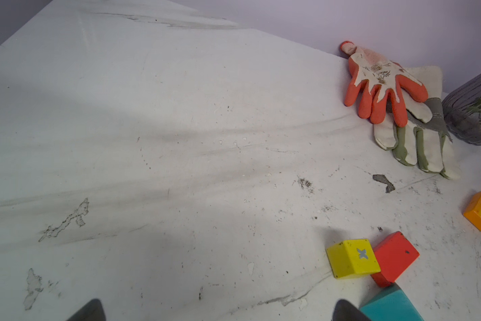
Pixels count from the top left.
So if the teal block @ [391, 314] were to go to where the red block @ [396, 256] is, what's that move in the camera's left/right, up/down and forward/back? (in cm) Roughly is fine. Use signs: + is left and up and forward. -3, 4, 3
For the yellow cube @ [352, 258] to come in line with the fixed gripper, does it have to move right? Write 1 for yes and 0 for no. 0
